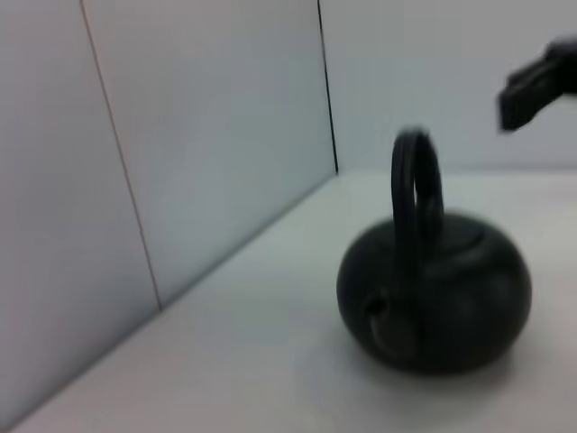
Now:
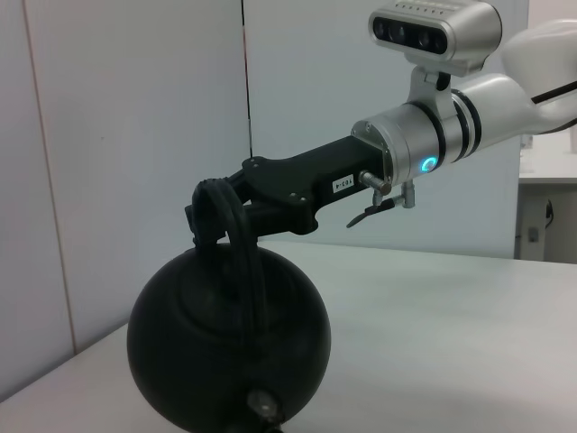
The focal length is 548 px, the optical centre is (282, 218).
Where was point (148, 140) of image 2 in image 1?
[213, 70]
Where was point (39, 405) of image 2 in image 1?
[127, 365]
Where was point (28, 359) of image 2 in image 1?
[113, 316]
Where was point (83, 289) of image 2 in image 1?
[161, 239]
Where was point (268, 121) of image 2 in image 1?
[343, 37]
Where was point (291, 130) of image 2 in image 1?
[370, 45]
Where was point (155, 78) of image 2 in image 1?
out of view
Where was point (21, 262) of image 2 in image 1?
[93, 215]
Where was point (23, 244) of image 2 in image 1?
[94, 197]
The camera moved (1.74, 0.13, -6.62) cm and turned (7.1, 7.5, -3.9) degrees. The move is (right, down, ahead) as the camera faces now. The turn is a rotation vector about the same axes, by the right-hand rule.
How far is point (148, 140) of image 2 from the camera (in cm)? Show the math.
Same point in image 1: (213, 70)
Lens distortion: small
Without the rotation = (213, 70) rotated by (-7.1, -7.5, 3.9) degrees = (149, 132)
Disparity in y = 132 − 140 = -8 px, too small to triangulate
Depth ≈ 65.5 cm
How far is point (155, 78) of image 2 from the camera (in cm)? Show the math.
Same point in image 1: out of view, so can't triangulate
Depth ≈ 66.0 cm
